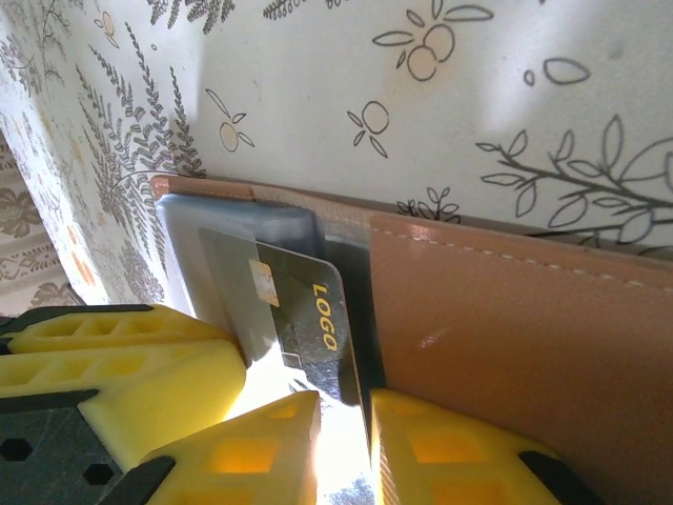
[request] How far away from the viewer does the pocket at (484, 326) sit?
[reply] ~0.066 m
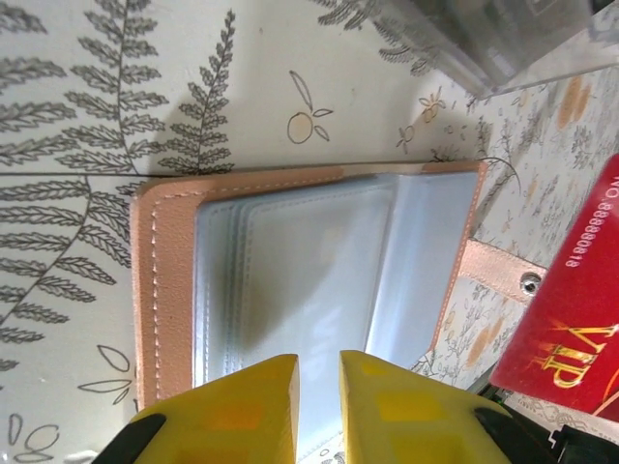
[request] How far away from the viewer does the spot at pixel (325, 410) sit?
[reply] ~0.133 m
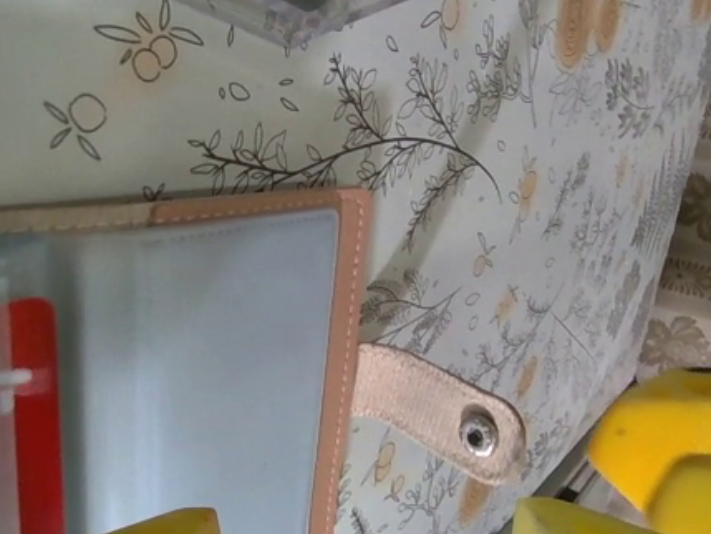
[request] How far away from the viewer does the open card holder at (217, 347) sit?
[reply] ~0.113 m
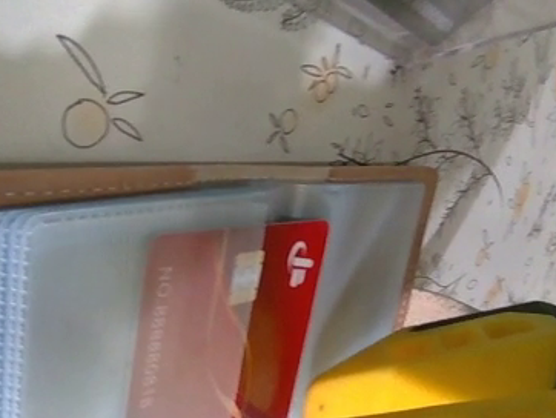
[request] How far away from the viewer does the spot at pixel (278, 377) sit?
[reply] ~0.138 m
